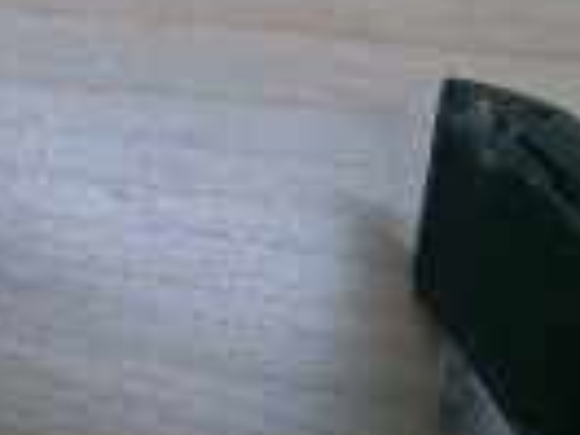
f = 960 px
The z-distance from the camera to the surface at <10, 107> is 11 cm.
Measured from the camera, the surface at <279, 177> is 11 cm away.
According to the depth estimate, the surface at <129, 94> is 11 cm from the camera.
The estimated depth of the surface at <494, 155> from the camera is 9 cm.
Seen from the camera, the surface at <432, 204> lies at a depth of 9 cm.
